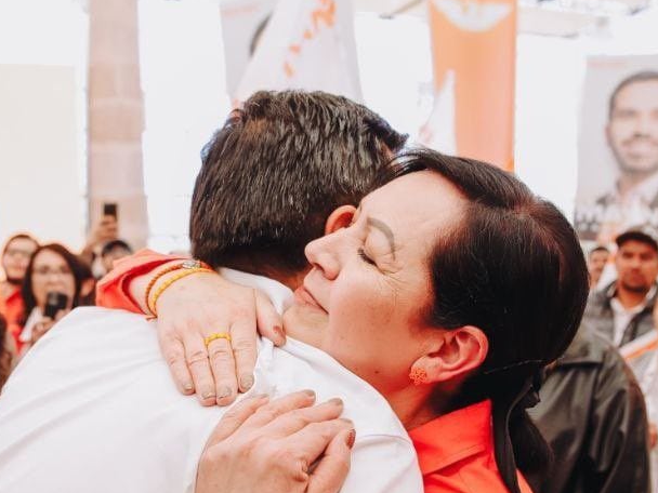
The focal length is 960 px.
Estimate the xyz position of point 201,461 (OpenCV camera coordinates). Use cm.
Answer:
(-13, 22, 97)

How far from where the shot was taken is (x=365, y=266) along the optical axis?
1.13 metres

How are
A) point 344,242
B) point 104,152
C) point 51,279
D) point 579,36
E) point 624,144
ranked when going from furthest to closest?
point 579,36
point 104,152
point 624,144
point 51,279
point 344,242

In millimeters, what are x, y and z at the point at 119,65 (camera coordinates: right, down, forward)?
(-2070, -1789, 9438)

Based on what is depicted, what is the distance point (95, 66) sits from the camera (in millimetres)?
9418

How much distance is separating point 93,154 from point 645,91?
5.01m

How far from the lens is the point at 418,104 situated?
1611cm

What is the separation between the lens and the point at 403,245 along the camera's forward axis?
44.5 inches

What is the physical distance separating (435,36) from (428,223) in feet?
21.2

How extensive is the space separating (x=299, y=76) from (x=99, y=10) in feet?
20.4

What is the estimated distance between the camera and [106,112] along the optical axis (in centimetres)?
940

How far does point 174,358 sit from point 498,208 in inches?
16.2

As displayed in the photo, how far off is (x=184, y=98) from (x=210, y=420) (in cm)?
1348

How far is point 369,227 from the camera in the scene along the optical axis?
115cm

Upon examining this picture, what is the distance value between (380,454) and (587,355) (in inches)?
60.2

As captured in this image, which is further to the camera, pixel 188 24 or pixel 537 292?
pixel 188 24

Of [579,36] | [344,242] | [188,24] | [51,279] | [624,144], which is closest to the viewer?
[344,242]

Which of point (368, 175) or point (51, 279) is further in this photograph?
point (51, 279)

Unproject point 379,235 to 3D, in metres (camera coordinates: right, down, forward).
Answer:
(0.06, -0.01, 1.13)

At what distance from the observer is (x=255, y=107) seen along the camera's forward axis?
4.39 ft

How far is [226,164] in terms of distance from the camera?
1285 mm

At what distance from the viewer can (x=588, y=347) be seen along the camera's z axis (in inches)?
95.8
